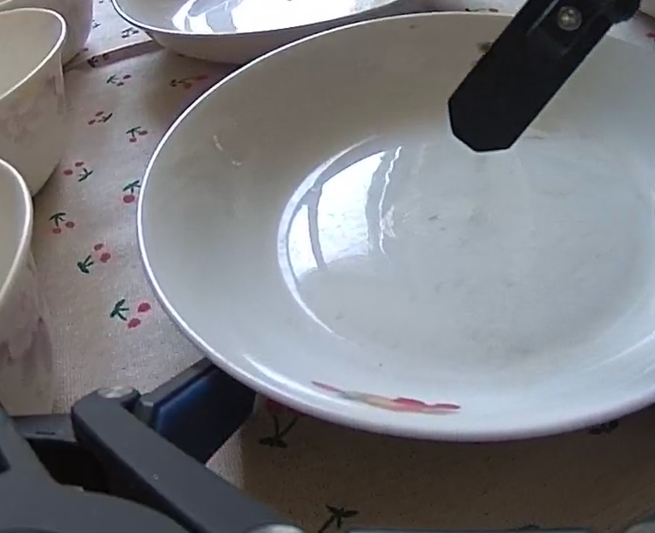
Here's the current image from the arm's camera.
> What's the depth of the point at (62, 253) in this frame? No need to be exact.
212 millimetres
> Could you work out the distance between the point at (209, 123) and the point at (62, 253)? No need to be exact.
70 millimetres
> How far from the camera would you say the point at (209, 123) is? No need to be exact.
196 millimetres
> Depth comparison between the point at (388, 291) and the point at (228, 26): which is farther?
the point at (228, 26)
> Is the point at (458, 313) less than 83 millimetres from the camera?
no
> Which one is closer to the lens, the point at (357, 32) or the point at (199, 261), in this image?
the point at (199, 261)
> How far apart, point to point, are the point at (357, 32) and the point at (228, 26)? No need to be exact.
123 millimetres
